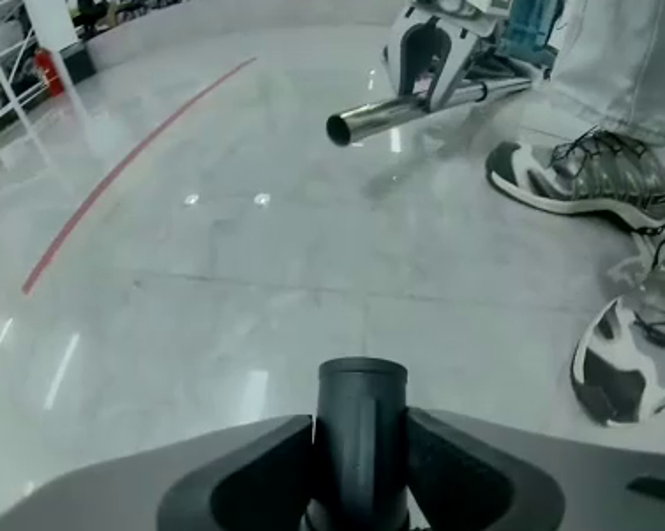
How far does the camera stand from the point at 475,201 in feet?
0.932

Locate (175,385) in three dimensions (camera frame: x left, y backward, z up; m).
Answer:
(0.122, -0.180, -0.090)

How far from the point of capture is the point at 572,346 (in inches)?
6.81

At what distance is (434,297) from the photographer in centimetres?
21.3

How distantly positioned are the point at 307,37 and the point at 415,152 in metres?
1.115

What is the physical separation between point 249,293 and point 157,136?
0.446m

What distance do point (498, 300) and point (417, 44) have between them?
1.015 ft

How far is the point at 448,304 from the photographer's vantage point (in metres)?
0.208

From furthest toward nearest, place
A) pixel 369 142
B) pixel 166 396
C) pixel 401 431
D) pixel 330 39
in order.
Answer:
pixel 330 39, pixel 369 142, pixel 166 396, pixel 401 431

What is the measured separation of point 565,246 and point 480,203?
111 mm

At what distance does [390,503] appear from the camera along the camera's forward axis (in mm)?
73

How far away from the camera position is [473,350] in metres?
0.182

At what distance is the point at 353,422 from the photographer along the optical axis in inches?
3.57

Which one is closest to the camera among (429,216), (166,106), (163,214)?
(429,216)

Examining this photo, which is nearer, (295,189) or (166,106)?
(295,189)

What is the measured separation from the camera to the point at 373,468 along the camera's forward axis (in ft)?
0.258

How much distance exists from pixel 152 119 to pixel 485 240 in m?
0.706

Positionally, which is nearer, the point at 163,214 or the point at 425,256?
the point at 425,256

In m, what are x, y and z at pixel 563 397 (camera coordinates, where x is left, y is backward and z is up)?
(-0.179, -0.149, -0.102)

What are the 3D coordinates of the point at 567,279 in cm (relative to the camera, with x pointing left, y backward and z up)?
(-23.8, -21.4, -1.1)

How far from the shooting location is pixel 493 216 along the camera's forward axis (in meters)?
0.270

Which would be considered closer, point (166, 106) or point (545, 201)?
point (545, 201)

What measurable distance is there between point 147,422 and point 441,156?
1.443 ft
